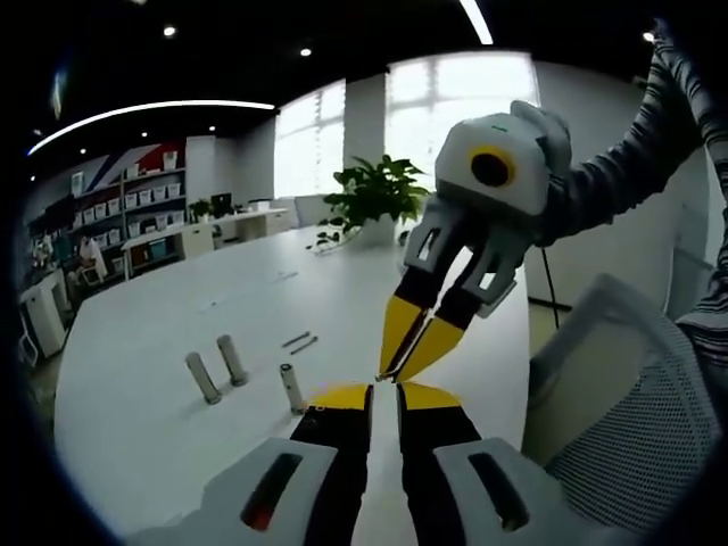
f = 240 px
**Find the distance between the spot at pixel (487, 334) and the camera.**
Approximately 0.37 meters.

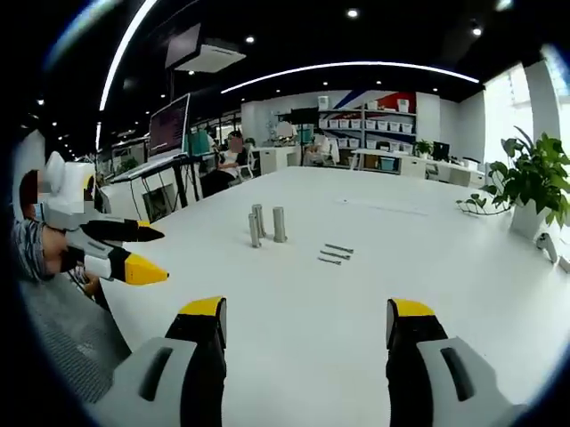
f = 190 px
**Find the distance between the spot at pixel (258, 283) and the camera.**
Approximately 0.25 meters.

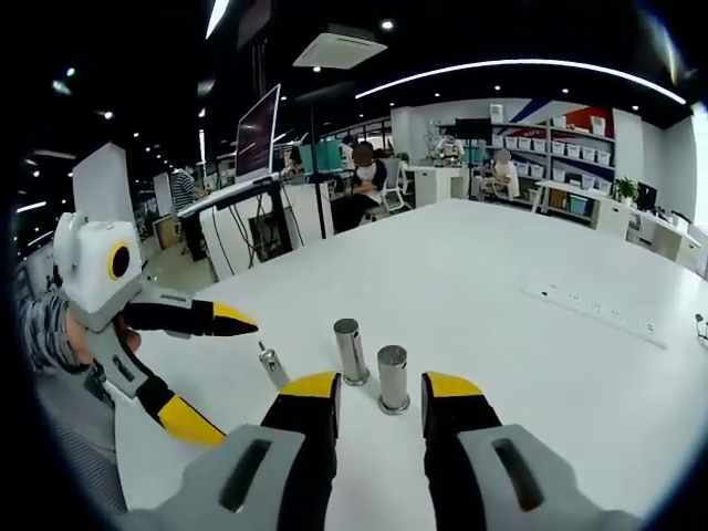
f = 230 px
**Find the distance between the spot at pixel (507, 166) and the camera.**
Approximately 3.08 meters.

